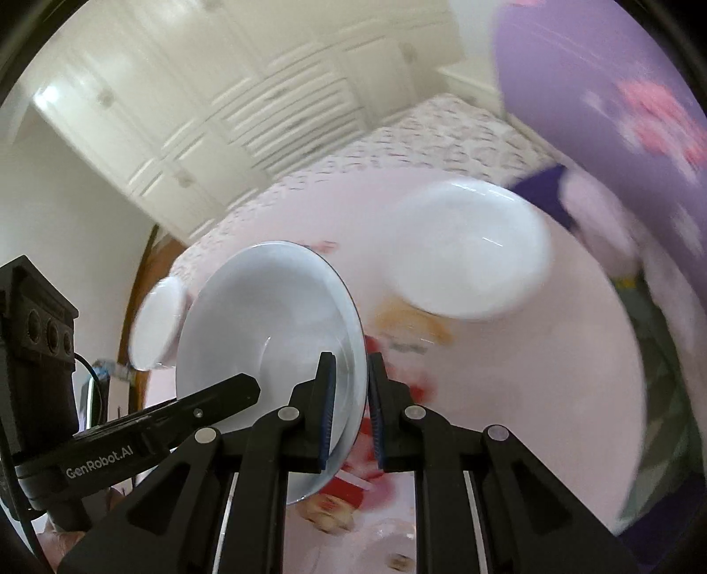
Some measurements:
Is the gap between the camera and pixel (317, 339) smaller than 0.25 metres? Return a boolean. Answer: true
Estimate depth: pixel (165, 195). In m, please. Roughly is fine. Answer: approx. 1.42 metres
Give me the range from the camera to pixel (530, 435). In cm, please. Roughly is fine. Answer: approx. 14 centimetres
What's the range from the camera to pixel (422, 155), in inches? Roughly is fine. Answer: approx. 36 inches
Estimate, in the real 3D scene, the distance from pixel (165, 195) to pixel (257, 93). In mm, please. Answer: approx. 897 millimetres
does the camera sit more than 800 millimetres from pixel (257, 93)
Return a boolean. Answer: true
